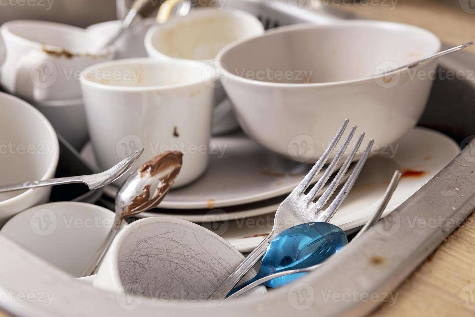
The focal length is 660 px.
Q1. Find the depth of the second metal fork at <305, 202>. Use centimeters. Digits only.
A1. 35.5

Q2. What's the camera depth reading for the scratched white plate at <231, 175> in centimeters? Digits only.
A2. 44.9

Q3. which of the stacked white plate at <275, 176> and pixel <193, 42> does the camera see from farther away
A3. pixel <193, 42>

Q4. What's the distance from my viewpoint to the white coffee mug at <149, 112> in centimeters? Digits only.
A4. 40.2

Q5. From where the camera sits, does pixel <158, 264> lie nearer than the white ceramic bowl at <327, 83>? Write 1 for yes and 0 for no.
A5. 1

